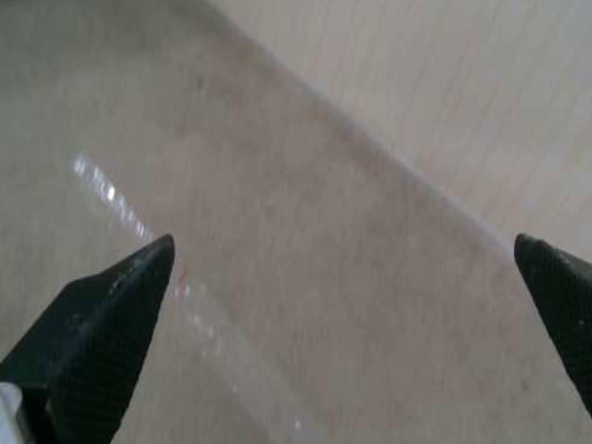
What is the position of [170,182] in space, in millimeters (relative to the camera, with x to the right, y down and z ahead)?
(-150, -35, 481)

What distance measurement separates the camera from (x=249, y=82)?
670mm

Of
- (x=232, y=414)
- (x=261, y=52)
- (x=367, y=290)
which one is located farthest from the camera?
(x=261, y=52)

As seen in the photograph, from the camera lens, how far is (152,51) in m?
0.638

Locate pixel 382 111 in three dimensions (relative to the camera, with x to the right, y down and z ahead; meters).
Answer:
(0.144, -0.137, 0.649)

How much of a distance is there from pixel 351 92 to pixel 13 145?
0.480 m

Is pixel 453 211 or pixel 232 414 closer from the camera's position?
pixel 232 414

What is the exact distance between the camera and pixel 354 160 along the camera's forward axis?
0.620m

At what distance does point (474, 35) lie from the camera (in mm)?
519

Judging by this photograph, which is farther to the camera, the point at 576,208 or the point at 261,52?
the point at 261,52

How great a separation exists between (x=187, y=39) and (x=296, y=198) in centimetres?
32.8

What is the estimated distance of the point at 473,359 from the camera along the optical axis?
0.447 meters

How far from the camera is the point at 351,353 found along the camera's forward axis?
0.407 metres

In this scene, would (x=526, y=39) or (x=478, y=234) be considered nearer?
(x=526, y=39)

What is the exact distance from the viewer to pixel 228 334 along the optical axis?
1.256 ft

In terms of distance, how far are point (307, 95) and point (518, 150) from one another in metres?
0.346

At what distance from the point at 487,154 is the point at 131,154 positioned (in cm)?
48.6

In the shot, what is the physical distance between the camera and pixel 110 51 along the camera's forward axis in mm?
608

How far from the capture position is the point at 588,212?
0.499 metres

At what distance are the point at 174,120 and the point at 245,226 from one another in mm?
174

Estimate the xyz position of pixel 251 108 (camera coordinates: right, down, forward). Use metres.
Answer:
(-0.069, -0.133, 0.625)

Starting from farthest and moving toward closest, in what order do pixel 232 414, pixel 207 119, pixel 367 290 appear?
pixel 207 119 > pixel 367 290 > pixel 232 414

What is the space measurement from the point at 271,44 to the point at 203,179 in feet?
1.088
